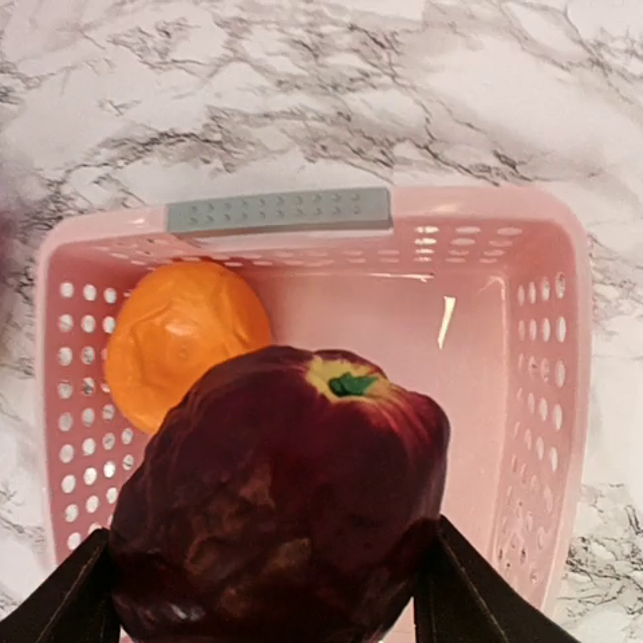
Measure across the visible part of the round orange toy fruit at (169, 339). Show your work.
Actual span ≈ 7.4 cm
Endpoints: (110, 386), (243, 282)
Span in pixels = √((243 - 110)² + (386 - 282)²) = 169 px
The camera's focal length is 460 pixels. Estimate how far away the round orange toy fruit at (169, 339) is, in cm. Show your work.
Distance from the camera = focal length · actual span / span in pixels = 460 · 7.4 / 169 = 20.1 cm
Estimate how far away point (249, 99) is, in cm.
24.5
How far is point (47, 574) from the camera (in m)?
0.285
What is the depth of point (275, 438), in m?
0.072
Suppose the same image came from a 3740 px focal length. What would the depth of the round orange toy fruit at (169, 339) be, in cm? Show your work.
Distance from the camera = focal length · actual span / span in pixels = 3740 · 7.4 / 169 = 163.8 cm
